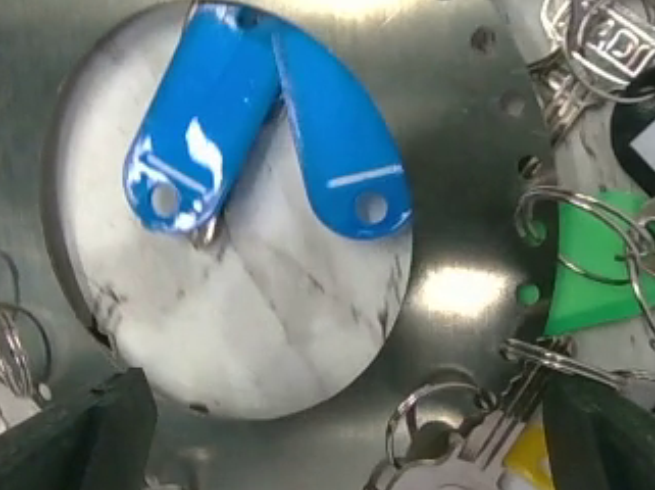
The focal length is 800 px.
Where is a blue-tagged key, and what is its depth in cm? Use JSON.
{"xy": [217, 92], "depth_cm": 15.4}
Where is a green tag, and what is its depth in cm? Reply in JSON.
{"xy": [584, 305], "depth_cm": 14.5}
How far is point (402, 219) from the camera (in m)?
0.150
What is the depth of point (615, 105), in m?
0.138
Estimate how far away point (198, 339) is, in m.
0.180
